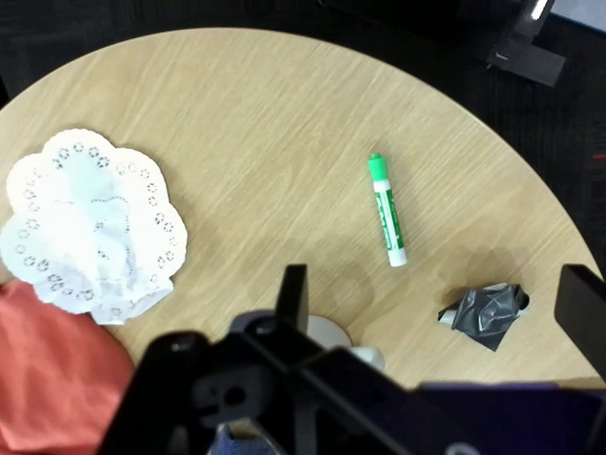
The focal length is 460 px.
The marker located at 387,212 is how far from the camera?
Around 46.5 centimeters.
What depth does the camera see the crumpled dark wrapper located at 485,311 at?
Around 47.1 centimeters.
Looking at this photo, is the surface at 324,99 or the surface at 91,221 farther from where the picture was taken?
The surface at 91,221.
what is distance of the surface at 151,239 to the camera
Around 54.4 centimeters.
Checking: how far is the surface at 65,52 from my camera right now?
Around 130.7 centimeters.
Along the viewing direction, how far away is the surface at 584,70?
Around 103.8 centimeters.
